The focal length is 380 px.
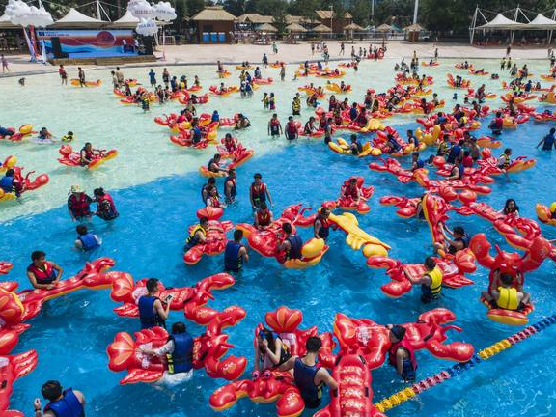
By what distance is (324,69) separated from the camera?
35457mm

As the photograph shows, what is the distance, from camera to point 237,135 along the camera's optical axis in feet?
61.1

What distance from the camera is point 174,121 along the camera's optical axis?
747 inches

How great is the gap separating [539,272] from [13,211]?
14.1 meters

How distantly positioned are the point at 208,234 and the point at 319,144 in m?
9.69

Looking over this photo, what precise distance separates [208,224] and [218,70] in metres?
26.9

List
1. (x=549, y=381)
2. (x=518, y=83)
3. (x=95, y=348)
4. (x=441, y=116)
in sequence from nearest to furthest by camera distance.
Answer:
(x=549, y=381) → (x=95, y=348) → (x=441, y=116) → (x=518, y=83)

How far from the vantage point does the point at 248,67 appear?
35.9m

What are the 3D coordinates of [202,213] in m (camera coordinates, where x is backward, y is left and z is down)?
(-9.88, 1.91, 0.13)

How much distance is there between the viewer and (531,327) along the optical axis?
6.46 metres

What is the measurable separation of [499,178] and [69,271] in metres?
13.5

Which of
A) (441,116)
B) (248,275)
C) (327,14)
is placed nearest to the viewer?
(248,275)

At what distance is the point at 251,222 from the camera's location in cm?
1092

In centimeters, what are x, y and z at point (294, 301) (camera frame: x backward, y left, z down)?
(-768, -35, 188)

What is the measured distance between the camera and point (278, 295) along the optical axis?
25.7 ft

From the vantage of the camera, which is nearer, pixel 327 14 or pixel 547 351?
pixel 547 351

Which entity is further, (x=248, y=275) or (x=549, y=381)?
(x=248, y=275)

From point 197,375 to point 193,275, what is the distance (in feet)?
9.27

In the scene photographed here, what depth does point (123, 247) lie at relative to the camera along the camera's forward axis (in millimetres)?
9927

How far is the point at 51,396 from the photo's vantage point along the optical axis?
477 centimetres

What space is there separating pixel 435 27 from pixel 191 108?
5353 cm

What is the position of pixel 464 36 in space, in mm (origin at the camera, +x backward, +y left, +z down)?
(-56858, -29174, -26961)

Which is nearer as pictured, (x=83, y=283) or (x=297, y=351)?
(x=297, y=351)
